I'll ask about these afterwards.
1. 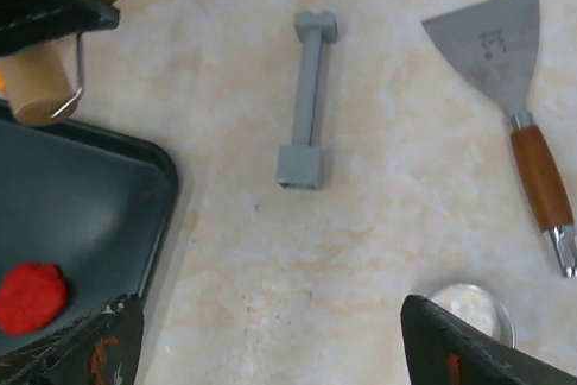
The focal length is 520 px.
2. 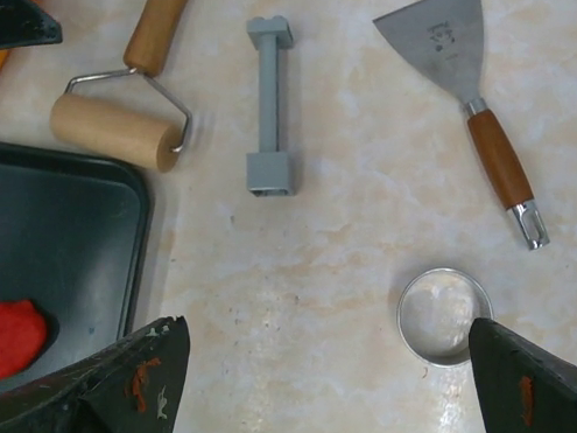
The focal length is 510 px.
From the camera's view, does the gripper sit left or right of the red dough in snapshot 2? right
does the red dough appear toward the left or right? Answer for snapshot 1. left
